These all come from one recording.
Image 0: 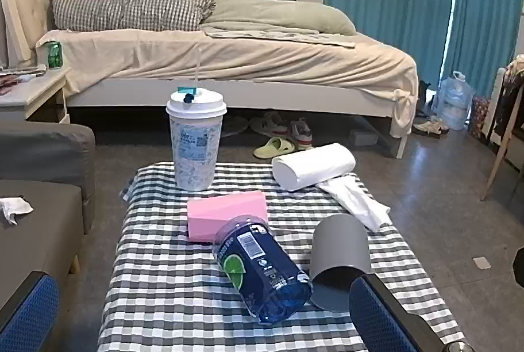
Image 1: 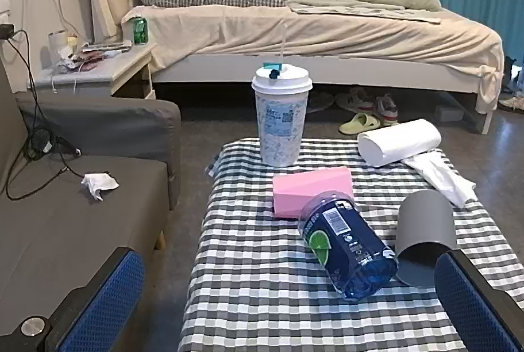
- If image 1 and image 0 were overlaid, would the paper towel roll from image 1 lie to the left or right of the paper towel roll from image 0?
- right
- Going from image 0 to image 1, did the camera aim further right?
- no
